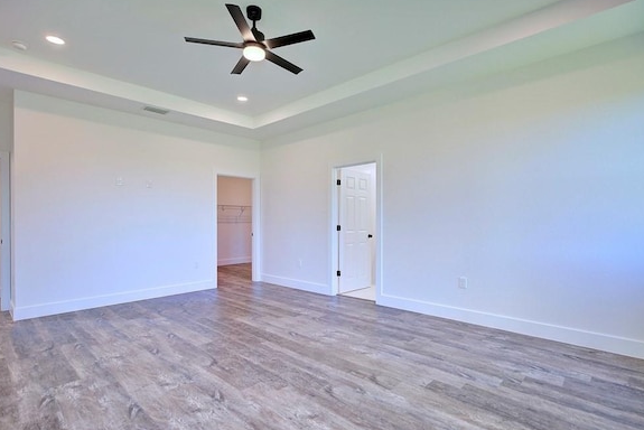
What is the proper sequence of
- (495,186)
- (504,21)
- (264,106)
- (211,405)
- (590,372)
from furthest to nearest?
(264,106)
(495,186)
(504,21)
(590,372)
(211,405)

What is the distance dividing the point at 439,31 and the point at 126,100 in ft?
13.2

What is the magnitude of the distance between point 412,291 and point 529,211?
1.73 meters

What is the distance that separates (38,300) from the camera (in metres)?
4.16

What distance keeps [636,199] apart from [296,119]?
4297mm

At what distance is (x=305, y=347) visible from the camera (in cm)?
312

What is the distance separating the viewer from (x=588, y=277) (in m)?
3.05

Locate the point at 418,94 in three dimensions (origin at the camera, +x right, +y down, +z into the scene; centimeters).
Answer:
(127, -159, 426)

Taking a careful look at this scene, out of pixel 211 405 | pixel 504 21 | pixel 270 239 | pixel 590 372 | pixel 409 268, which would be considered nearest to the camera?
pixel 211 405

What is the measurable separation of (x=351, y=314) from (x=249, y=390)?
7.04 feet

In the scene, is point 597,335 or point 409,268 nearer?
point 597,335

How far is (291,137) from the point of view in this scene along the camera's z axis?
6063 millimetres

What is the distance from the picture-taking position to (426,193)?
166 inches

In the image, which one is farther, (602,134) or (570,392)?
(602,134)

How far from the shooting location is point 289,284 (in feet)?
19.8

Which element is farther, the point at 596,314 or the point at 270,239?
the point at 270,239

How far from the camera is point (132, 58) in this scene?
373 centimetres

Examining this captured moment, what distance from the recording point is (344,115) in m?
5.15

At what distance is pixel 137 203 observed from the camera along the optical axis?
5.03 m

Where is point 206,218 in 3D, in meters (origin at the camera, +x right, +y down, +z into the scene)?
(-2.08, 0.07, 5.84)

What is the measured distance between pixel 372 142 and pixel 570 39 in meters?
2.47

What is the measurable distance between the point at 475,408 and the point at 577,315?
1.84 metres

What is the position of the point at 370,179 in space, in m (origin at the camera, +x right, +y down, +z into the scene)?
(0.92, -0.67, 6.12)
